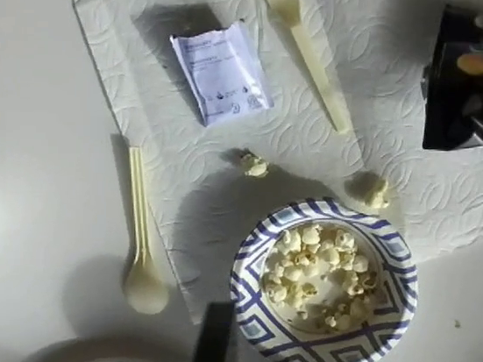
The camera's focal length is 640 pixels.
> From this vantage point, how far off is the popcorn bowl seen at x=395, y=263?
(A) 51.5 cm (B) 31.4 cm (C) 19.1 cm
A
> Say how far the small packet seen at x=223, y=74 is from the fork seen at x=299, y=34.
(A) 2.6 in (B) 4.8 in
A
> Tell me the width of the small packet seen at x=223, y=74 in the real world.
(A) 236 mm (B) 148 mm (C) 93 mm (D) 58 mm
D
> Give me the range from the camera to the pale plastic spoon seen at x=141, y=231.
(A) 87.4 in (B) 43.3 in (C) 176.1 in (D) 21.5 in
D
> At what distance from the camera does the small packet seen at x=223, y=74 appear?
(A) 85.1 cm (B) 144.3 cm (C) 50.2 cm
C
